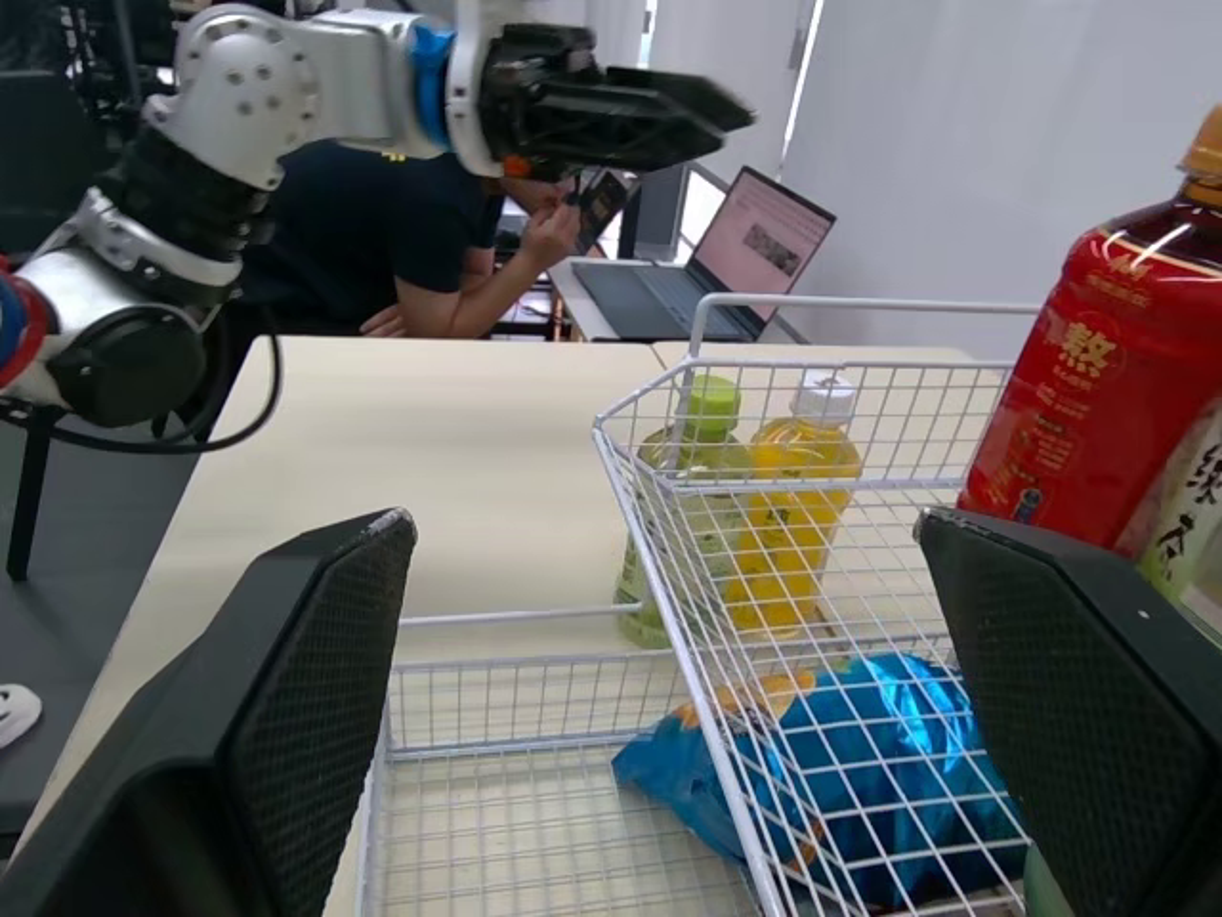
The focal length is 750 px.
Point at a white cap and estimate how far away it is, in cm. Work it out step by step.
Pixel: (825, 400)
Edges: (800, 388), (854, 407)
Size in pixels = √((854 − 800)² + (407 − 388)²) = 57 px
Real size ≈ 2.9 cm
Distance from the camera = focal length × real size ÷ size in pixels = 750 × 2.9 ÷ 57 = 38.2 cm
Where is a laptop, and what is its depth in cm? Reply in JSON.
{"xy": [766, 234], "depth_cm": 124.4}
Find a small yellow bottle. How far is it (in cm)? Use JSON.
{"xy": [791, 524], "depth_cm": 38.8}
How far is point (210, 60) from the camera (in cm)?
30.5
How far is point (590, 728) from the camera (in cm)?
37.6
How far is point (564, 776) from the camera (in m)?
0.35
